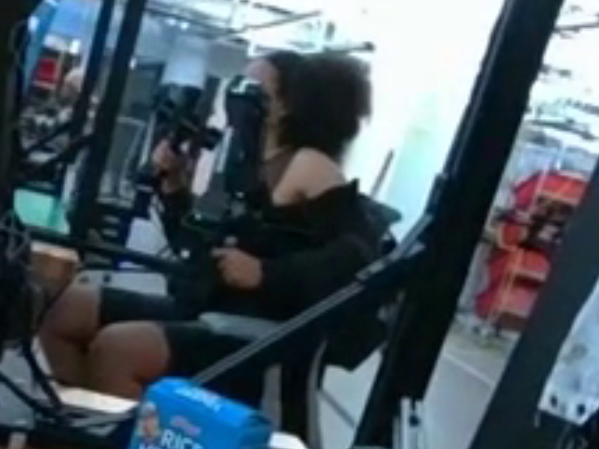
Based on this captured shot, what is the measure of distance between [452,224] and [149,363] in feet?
3.873

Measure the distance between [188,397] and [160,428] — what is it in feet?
0.091

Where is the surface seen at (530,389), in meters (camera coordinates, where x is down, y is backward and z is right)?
(0.675, -3.894, 0.907)

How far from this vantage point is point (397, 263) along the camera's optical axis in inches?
31.03

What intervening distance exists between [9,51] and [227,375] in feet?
1.089

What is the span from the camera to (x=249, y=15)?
4.798 metres

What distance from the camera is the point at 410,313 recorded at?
0.787m

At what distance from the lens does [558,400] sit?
377.6 centimetres

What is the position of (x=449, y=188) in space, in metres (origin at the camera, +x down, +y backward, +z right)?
(-0.027, -0.793, 0.117)

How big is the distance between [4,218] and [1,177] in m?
0.037

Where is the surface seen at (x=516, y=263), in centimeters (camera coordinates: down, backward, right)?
(21.5, -493.7, 105.9)

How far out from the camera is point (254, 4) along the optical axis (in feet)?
16.019

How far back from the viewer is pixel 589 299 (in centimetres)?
387.0

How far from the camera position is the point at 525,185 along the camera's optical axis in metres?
4.958

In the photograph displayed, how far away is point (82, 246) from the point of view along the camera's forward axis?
1.953m

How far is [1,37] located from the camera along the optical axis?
0.589m
